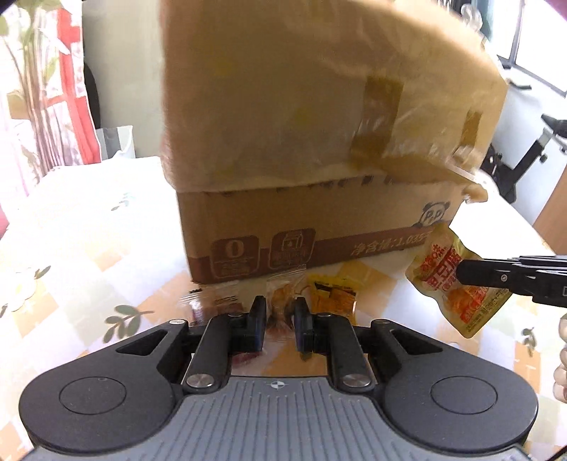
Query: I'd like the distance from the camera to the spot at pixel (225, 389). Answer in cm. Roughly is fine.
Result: The depth of the spot at pixel (225, 389) is 6 centimeters.
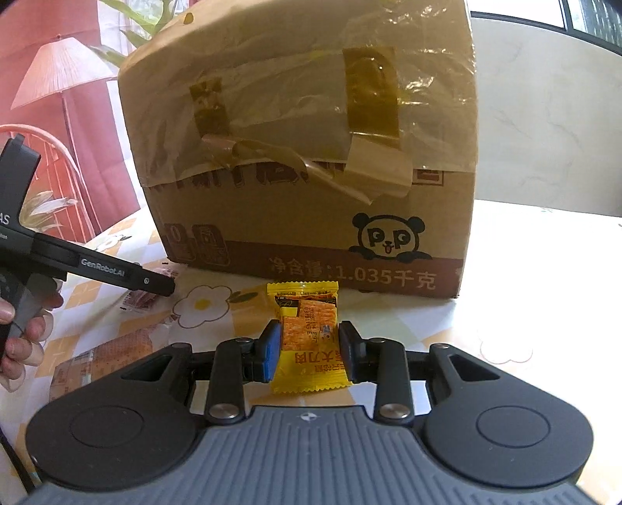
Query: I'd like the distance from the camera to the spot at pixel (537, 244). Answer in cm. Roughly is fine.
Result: The depth of the spot at pixel (537, 244) is 23 centimeters.
